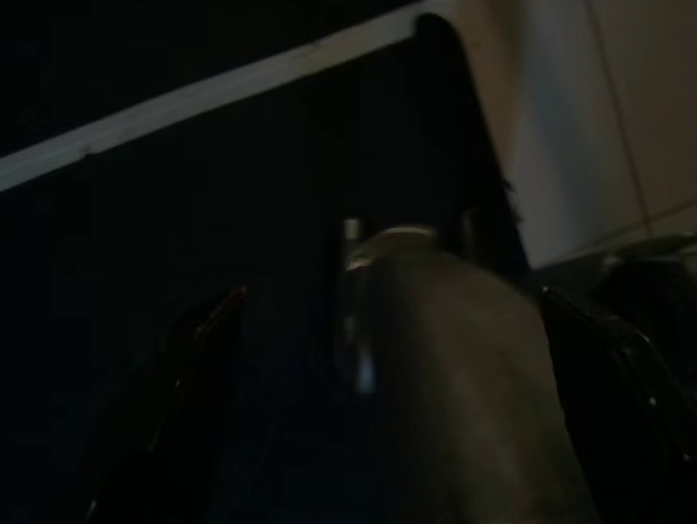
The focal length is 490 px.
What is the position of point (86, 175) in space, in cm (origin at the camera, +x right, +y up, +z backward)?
(-27.2, 9.0, -51.7)

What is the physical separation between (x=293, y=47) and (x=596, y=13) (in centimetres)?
37.1

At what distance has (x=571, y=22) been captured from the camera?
0.562 meters

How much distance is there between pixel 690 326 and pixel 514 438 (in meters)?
0.228

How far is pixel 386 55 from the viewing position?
526 millimetres

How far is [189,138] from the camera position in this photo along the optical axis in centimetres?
52.3

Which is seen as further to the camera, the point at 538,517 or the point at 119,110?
the point at 119,110

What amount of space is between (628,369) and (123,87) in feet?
1.776

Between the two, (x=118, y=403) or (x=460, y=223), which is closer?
(x=118, y=403)

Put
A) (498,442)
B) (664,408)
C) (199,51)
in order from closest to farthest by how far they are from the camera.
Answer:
(664,408)
(498,442)
(199,51)

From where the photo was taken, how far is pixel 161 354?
3.23 inches

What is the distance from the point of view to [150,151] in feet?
1.708

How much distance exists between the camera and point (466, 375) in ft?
0.403

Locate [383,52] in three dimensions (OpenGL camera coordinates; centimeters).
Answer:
(3.9, 22.7, -52.6)

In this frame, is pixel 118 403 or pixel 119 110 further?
pixel 119 110

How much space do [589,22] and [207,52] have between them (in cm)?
45.0

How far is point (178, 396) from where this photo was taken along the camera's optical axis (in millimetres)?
74

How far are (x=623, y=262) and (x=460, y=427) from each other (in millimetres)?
256

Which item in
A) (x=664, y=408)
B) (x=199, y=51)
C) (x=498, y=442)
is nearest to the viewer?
(x=664, y=408)

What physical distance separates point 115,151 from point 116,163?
1.2 centimetres

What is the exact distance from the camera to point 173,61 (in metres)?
0.500

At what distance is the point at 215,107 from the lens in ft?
1.703

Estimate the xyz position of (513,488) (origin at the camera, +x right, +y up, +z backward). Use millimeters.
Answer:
(30, -42, -89)
